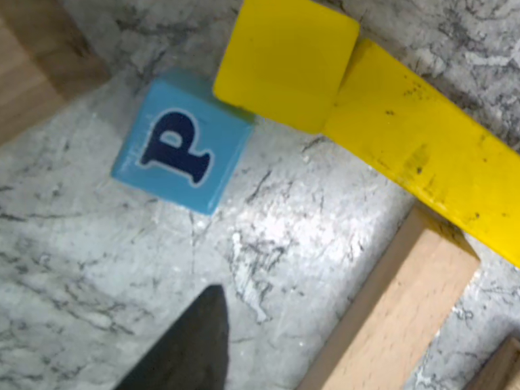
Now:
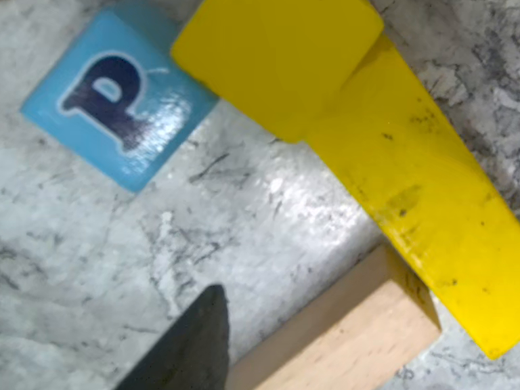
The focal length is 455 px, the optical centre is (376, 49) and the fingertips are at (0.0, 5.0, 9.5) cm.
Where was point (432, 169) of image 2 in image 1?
[431, 128]
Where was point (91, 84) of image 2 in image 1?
[158, 138]
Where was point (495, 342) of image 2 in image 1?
out of view
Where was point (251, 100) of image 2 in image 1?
[280, 110]
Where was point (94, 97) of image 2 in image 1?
[163, 148]
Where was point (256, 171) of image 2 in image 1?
[297, 178]
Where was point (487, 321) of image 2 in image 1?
[515, 240]
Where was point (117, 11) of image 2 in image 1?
[164, 78]
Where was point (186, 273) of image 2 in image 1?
[263, 281]
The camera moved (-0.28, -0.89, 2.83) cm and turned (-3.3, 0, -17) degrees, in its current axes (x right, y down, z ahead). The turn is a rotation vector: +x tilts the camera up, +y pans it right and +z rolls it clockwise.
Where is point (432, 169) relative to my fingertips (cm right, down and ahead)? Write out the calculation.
Match in image 1: (431, 128)
Lens distortion: small
Without the rotation = (431, 128) rotated by (3.3, 0, 17) degrees = (409, 114)
Parallax in y = 114 - 169 = -55 px
Pixels from centre = 114 - 49 = 65 px
Depth = (focal length × move down - pixels from centre × move ahead) / parallax = (455 × (-0.89) - 65 × 2.83) / (-55) = (-404.95 - 183.95) / (-55) = -588.9 / (-55) = 10.7 cm
Right of the camera ≈ 1.3 cm
Down from the camera ≈ 2.6 cm
Offset = (right, down, depth) - fingertips = (1.3, 2.6, 10.7) - (0.0, 5.0, 9.5) = (1.3, -2.4, 1.2) cm
Between the fingers? no
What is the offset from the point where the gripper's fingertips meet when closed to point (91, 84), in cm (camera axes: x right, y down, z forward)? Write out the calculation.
Match in image 1: (158, 138)
Lens distortion: small
Without the rotation = (158, 138) rotated by (3.3, 0, 17) degrees = (147, 44)
Parallax in x = 147 - 91 = 56 px
Pixels from centre = 147 - 376 = -229 px
Depth = (focal length × move right - pixels from centre × move ahead) / parallax = (455 × (-0.28) - (-229) × 2.83) / 56 = (-127.4 - (-648.07)) / 56 = 520.67 / 56 = 9.3 cm
Right of the camera = (x - centre x) × depth / focal length = (91 - 376) × 9.3 / 455 = -5.8 cm
Down from the camera = (y - centre y) × depth / focal length = (84 - 49) × 9.3 / 455 = 0.7 cm
Offset = (right, down, depth) - fingertips = (-5.8, 0.7, 9.3) - (0.0, 5.0, 9.5) = (-5.8, -4.3, -0.2) cm
Between the fingers? no
